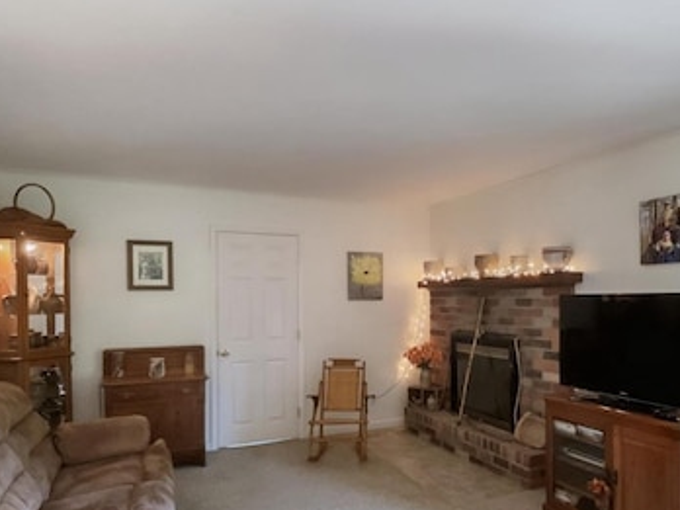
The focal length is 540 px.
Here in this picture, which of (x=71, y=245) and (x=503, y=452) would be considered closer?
(x=503, y=452)

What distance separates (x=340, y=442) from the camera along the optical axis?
5025 mm

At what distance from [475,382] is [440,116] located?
262 cm

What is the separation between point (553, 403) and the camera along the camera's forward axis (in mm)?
3193

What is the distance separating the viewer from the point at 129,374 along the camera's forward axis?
4651mm

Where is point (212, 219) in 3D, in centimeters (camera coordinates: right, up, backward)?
(-114, 29, -514)

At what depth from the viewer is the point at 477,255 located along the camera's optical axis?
4881mm

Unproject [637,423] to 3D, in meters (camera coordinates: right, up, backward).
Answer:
(1.56, -0.88, -2.63)

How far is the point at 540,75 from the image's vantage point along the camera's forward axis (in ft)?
8.15

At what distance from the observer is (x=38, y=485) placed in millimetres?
2593

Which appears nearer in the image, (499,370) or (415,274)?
(499,370)

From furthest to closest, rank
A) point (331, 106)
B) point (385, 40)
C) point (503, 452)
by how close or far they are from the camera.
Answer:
point (503, 452) → point (331, 106) → point (385, 40)

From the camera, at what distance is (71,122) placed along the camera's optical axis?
3.33 meters

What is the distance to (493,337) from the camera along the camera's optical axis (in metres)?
4.58

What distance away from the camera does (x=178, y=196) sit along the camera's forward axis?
16.6 ft

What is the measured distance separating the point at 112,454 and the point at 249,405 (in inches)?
76.9

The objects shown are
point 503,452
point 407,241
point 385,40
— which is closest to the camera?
point 385,40

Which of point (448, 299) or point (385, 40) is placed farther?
point (448, 299)

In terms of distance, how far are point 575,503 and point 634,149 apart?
2255 millimetres

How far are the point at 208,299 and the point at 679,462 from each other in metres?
3.94

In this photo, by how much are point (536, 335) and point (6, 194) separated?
4.33 meters

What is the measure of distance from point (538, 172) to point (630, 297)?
1.61 m

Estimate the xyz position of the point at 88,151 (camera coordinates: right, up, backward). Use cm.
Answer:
(-168, 67, -395)
